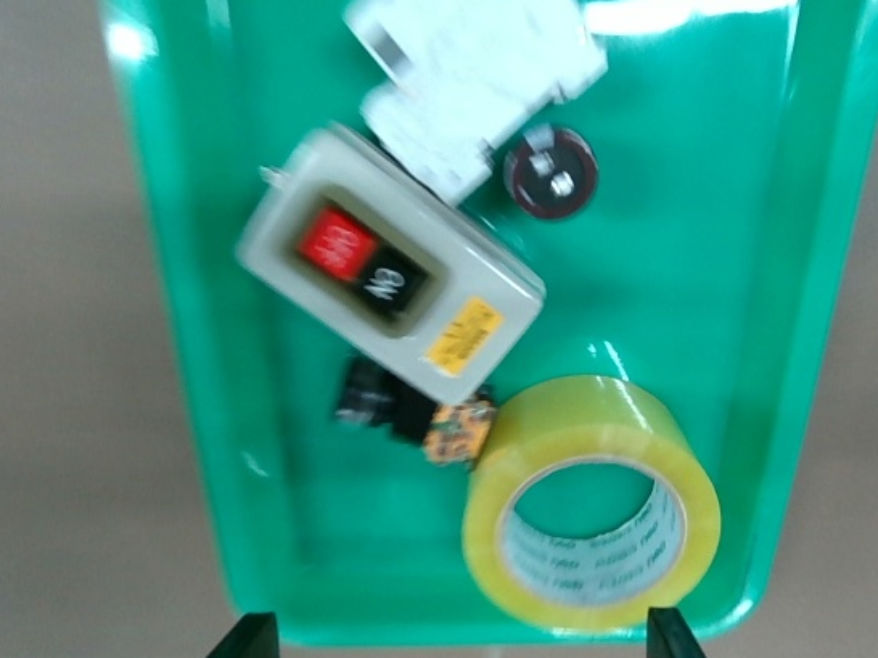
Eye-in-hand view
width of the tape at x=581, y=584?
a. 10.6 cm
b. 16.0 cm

a. 10.6 cm

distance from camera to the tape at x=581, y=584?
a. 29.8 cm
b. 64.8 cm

a. 29.8 cm

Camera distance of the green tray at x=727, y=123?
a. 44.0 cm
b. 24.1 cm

b. 24.1 cm

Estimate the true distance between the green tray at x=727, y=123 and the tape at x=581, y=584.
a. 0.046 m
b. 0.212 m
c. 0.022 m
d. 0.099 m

b. 0.212 m

